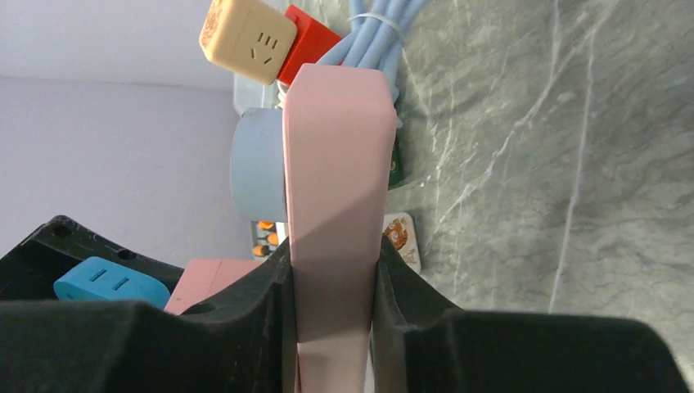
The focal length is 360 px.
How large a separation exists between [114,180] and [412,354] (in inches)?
32.43

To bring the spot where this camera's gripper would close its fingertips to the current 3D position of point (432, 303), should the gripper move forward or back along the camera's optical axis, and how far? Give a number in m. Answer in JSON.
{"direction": "back", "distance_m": 0.072}

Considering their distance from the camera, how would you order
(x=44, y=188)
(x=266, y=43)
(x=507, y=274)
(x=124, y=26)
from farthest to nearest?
(x=44, y=188), (x=124, y=26), (x=266, y=43), (x=507, y=274)

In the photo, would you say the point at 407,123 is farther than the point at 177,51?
No

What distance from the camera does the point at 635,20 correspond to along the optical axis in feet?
0.540

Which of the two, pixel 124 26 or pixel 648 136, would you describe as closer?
pixel 648 136

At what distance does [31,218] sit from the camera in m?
0.639

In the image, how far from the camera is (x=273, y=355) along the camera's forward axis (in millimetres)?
77

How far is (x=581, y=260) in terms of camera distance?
0.637ft

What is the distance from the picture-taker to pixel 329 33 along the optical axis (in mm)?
300

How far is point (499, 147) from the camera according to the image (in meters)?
0.234

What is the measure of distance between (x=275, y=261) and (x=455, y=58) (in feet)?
0.718

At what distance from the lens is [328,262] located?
0.343ft

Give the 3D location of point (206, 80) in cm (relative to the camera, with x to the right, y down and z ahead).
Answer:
(-32.5, -25.2, 78.1)

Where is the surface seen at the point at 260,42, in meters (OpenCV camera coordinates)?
(-0.073, -0.120, 0.279)

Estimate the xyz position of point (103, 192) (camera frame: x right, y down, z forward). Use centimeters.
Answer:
(-49.5, -0.4, 69.7)

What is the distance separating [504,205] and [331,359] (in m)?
0.161

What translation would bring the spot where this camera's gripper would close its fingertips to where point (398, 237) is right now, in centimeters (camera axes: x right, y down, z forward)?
(4.4, 1.8, 15.2)

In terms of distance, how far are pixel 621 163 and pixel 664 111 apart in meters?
0.028

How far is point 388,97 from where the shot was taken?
87mm

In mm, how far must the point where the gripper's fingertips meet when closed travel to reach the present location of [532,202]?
134

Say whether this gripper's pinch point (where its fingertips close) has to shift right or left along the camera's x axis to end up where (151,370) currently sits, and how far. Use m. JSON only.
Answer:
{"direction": "left", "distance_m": 0.016}

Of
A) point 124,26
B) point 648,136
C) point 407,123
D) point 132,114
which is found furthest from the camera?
point 132,114

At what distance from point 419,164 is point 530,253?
0.387 feet

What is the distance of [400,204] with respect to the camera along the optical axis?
1.093 ft

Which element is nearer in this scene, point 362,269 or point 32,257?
point 362,269

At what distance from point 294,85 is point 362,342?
8.8 centimetres
